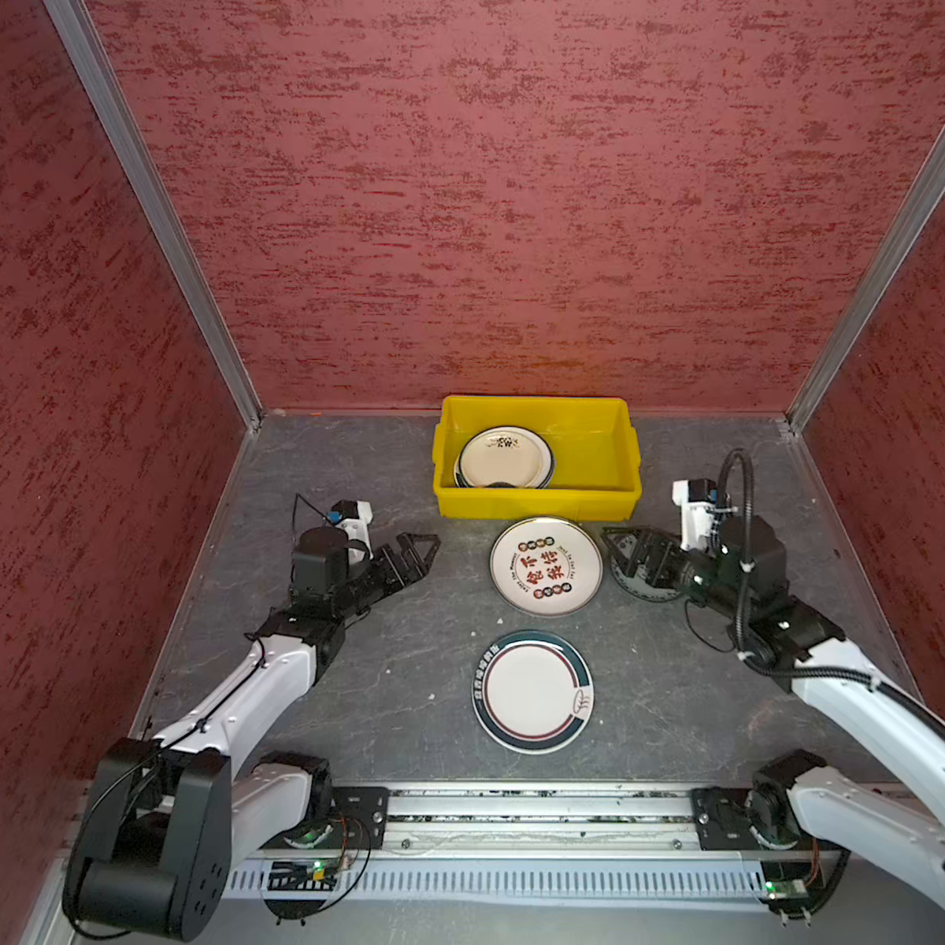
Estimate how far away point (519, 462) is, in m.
1.095
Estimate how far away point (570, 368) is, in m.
1.189
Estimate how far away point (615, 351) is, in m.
1.151
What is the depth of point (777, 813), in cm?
65.7
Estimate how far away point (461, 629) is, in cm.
93.0
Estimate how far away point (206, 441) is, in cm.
109.4
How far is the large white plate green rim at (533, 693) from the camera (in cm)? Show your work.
Actual size ≈ 18.3 cm
Endpoints: (489, 737), (577, 649)
Apparent size = √((577 − 489)² + (737 − 649)²) = 124 px
Focal length ≈ 570 px
Distance from the camera = focal length × actual size / apparent size = 570 × 18.3 / 124 = 84.1 cm
